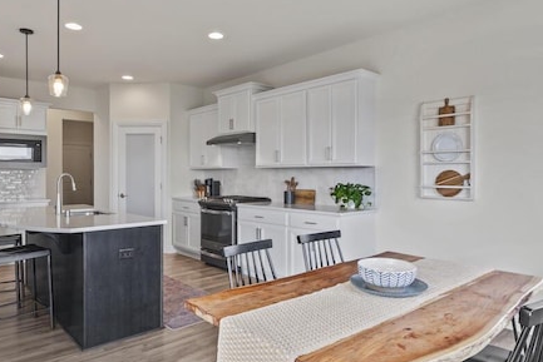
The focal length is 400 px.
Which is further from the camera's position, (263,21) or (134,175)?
(134,175)

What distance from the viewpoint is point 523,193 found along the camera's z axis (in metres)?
3.26

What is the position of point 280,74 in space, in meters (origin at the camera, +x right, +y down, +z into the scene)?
(0.10, -1.39, 5.25)

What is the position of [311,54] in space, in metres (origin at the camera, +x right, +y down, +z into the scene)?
(0.46, -1.50, 4.79)

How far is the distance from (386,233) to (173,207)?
133 inches

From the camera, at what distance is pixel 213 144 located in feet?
18.5

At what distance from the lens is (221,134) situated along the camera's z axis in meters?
5.64

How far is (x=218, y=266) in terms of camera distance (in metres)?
5.30

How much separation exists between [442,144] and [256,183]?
263 cm

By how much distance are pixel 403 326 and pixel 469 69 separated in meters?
2.81

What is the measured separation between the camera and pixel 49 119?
7948mm

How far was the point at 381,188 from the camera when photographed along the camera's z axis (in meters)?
4.17

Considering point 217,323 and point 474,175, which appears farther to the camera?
point 474,175

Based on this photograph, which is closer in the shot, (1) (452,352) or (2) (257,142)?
(1) (452,352)

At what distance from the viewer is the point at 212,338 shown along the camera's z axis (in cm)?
308

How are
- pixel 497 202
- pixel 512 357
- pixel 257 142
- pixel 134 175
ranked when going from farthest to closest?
pixel 134 175 > pixel 257 142 > pixel 497 202 > pixel 512 357

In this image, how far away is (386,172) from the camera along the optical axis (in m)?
4.13

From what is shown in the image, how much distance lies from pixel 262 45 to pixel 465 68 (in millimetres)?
2036

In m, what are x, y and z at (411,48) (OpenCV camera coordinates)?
(1.32, -1.26, 3.90)

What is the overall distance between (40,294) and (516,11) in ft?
15.4

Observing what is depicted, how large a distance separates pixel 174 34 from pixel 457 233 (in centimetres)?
326

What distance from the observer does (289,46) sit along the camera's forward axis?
4502mm

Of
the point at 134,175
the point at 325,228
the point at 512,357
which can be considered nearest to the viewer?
the point at 512,357
